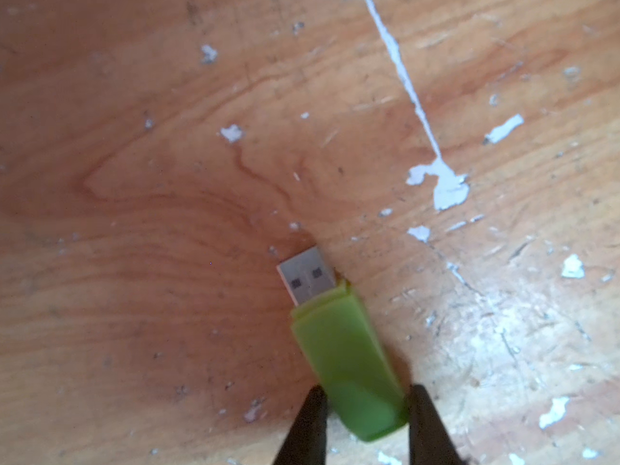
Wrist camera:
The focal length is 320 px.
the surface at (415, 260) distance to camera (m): 0.08
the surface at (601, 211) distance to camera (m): 0.07
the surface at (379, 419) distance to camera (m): 0.09
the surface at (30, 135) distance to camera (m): 0.09
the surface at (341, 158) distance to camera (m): 0.08
